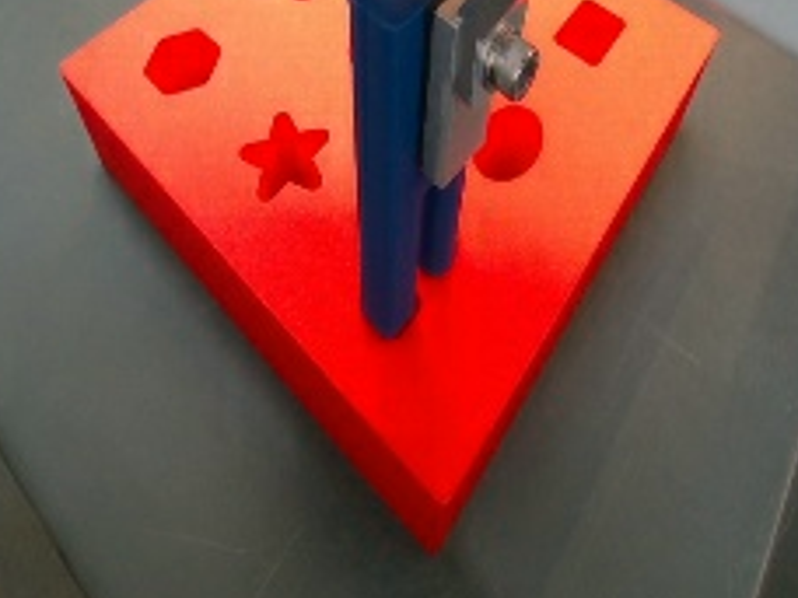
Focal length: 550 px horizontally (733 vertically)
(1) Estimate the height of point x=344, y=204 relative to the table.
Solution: Its height is 4.9 cm.
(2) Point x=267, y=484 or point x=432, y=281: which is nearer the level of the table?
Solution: Point x=267, y=484 is lower.
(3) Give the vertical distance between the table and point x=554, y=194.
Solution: It's 4.9 cm up.
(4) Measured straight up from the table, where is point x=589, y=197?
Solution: It's 4.9 cm up.
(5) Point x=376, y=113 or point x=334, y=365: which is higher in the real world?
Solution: Point x=376, y=113 is higher.
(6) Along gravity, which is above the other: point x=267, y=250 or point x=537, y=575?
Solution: It's point x=267, y=250.
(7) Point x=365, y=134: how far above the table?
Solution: Its height is 12.5 cm.
